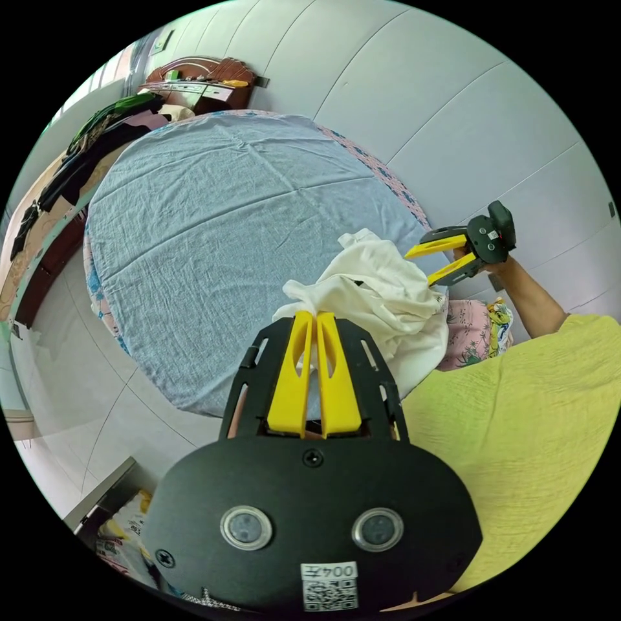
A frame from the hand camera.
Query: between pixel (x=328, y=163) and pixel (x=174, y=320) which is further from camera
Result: pixel (x=328, y=163)
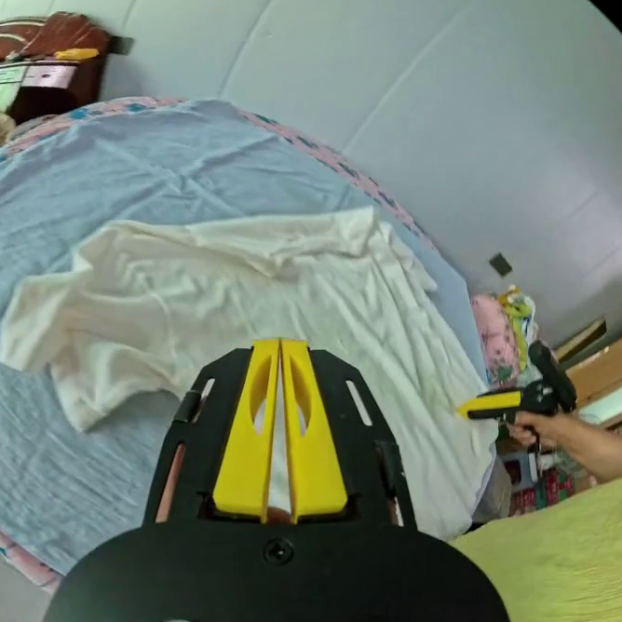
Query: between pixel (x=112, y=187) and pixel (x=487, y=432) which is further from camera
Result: pixel (x=487, y=432)
